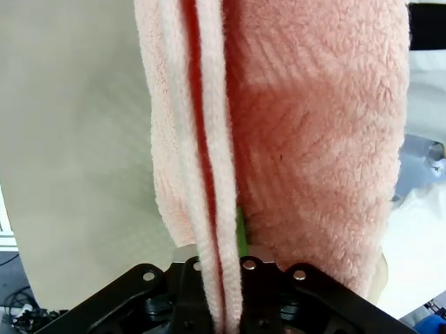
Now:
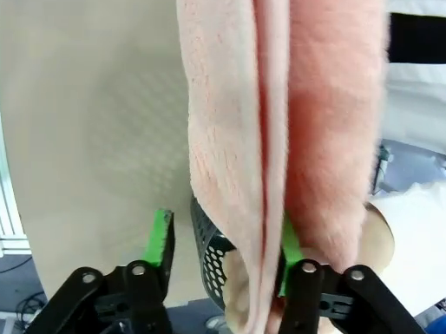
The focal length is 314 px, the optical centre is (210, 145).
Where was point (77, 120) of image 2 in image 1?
[66, 118]
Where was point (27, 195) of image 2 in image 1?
[14, 194]
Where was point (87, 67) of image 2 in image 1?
[76, 64]
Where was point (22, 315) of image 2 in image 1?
[10, 309]
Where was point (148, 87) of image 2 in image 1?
[139, 85]
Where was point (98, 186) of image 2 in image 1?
[86, 186]
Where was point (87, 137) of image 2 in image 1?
[75, 136]
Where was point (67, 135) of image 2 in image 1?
[55, 134]
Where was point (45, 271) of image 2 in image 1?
[33, 269]
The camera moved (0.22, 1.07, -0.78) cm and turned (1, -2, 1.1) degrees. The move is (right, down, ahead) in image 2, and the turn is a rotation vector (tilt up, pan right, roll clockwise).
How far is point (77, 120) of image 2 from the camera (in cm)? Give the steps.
Same point in image 1: (66, 118)
Lens distortion: too large to triangulate
Estimated depth: about 48.6 cm
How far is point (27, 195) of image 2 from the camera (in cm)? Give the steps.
Same point in image 1: (14, 194)
Lens distortion: too large to triangulate
Estimated depth: about 49.7 cm
